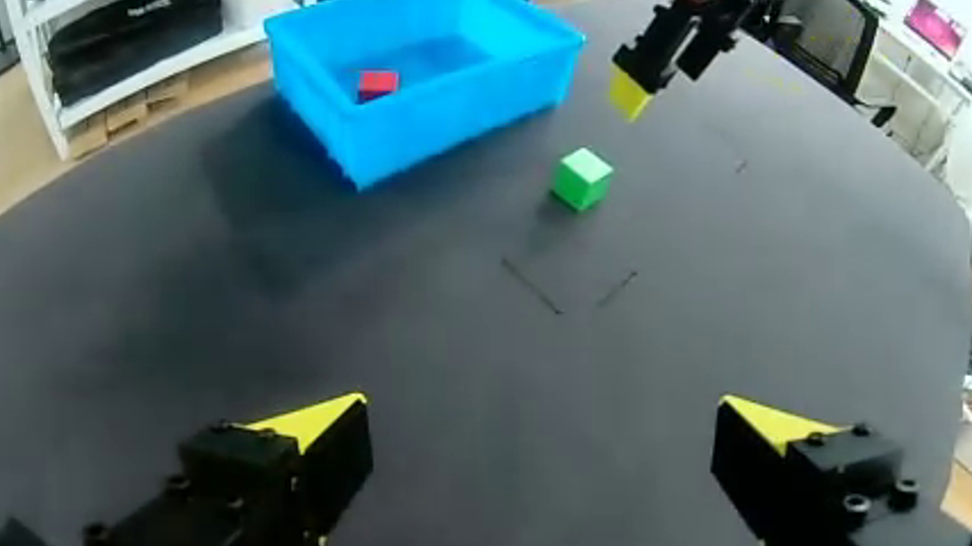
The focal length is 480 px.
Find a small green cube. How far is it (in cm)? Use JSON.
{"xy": [581, 174], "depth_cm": 33.4}
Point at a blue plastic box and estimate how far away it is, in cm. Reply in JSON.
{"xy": [506, 80], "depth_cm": 35.4}
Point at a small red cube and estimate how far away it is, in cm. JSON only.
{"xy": [374, 83], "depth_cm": 34.4}
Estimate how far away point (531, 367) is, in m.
0.26
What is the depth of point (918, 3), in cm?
177.5
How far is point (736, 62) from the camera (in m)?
0.63
